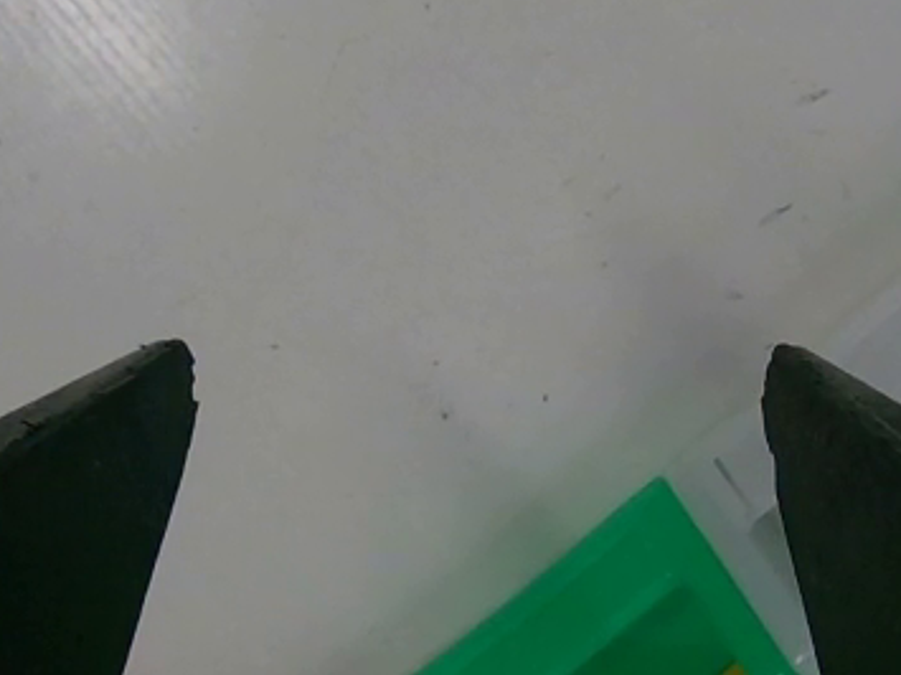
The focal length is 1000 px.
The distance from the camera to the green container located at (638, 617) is 28cm.
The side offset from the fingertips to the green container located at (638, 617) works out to 4cm right.
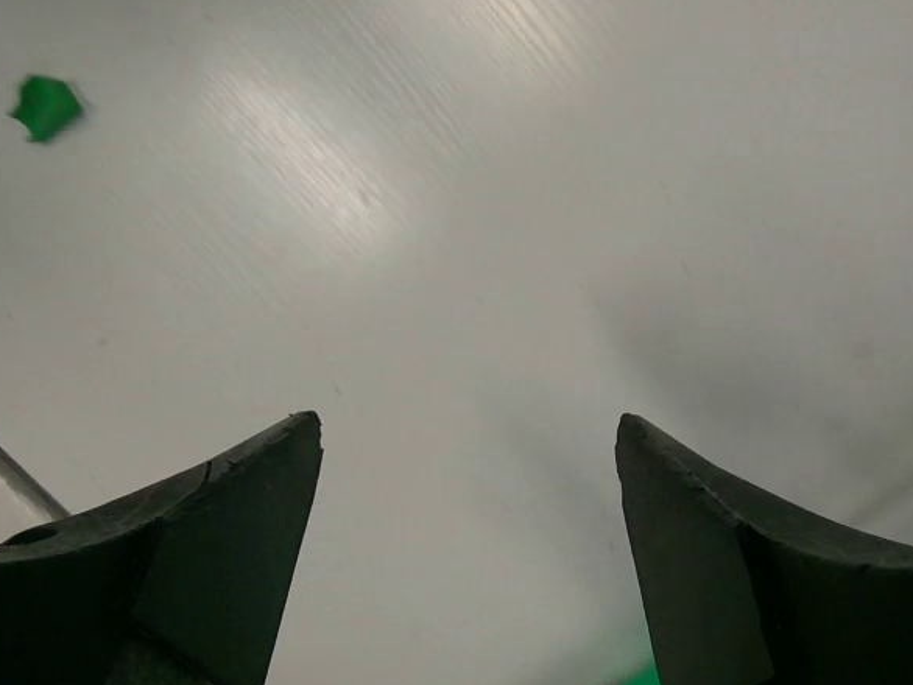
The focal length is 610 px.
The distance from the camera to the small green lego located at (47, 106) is 29cm.
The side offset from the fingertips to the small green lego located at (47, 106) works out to 21cm left.
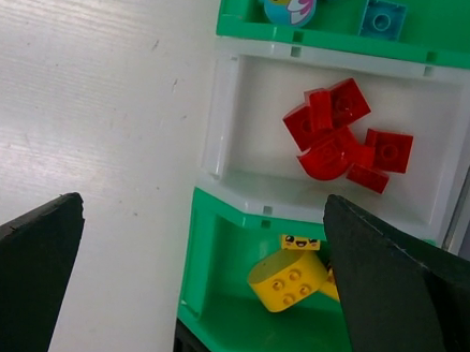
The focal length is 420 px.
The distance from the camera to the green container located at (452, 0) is 31cm.
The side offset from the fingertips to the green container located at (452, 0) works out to 18cm right.
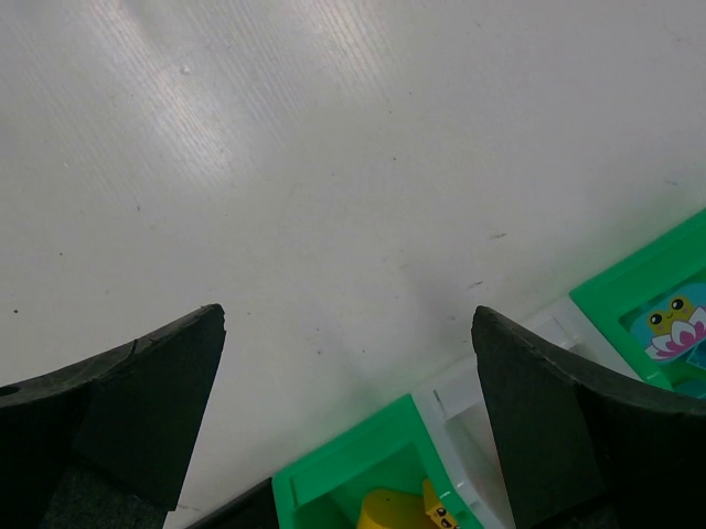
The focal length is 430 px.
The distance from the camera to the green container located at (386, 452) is 28cm.
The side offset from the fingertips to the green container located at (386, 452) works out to 2cm right.
